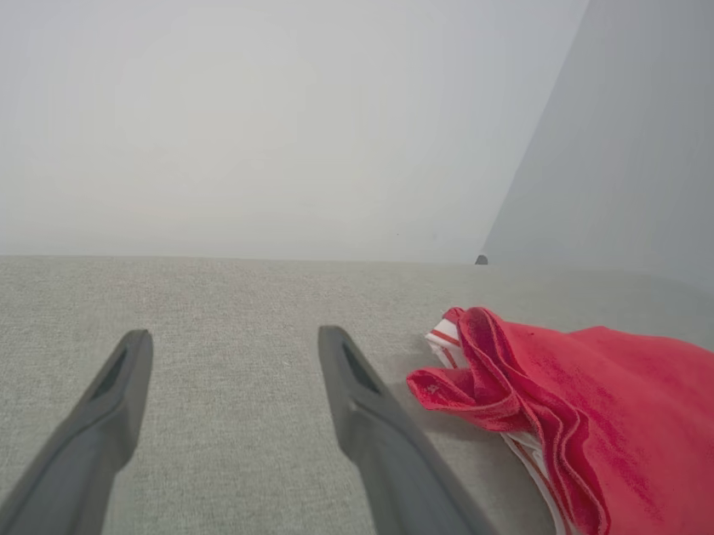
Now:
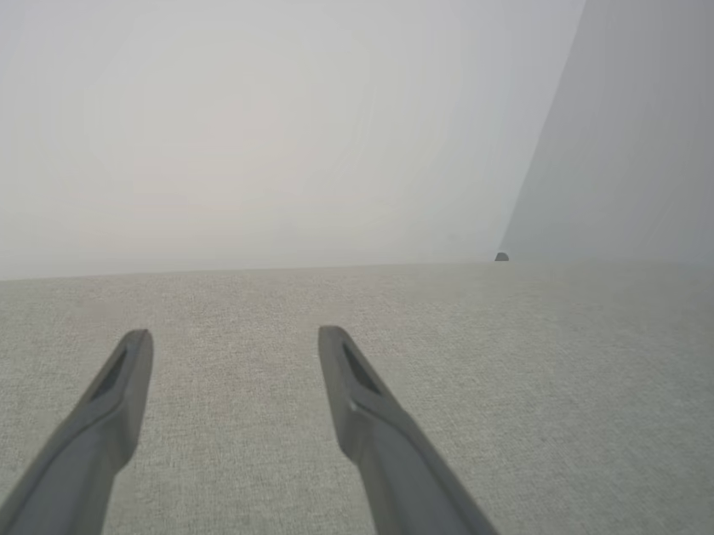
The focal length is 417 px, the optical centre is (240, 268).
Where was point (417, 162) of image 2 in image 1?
[404, 154]
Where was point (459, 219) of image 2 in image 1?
[442, 218]
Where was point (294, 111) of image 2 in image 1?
[279, 90]
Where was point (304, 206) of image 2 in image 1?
[283, 193]
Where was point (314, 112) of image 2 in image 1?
[300, 92]
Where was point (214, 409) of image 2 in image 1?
[163, 424]
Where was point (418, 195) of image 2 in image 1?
[402, 189]
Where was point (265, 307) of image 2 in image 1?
[234, 303]
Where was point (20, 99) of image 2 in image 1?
out of view
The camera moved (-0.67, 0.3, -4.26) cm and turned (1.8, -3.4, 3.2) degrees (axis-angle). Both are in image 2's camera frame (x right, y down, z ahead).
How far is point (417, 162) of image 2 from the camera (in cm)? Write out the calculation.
Same point in image 1: (404, 154)
Lens distortion: small
Without the rotation = (404, 154) rotated by (-1.8, 3.4, -3.2) degrees = (425, 156)
Parallax in x = 425 - 417 = 8 px, too small to triangulate
Depth by eye ≈ 64.6 cm
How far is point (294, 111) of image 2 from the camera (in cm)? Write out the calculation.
Same point in image 1: (279, 90)
Lens distortion: small
Without the rotation = (279, 90) rotated by (-1.8, 3.4, -3.2) degrees = (294, 102)
Parallax in y = 102 - 111 = -9 px, too small to triangulate
Depth by eye ≈ 58.6 cm
